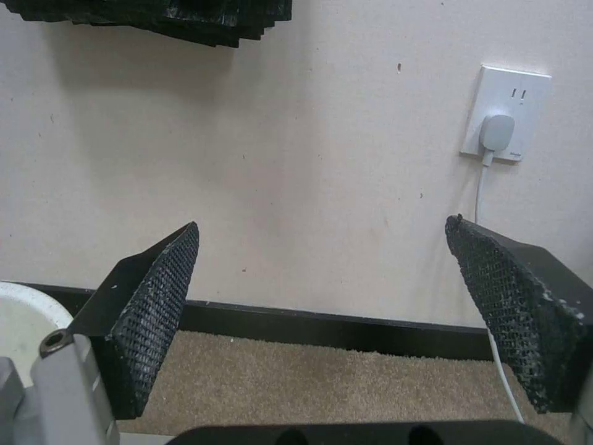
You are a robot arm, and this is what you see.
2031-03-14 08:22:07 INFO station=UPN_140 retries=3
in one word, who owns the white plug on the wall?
unknown
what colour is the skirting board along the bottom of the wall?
the skirting board is black.
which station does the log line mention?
the log line gives the station as UPN_140.
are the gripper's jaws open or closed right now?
they're open
I want to know how far the wall socket seen at [507, 112] is from the camera. Tell me briefly.
Around 38.0 centimetres.
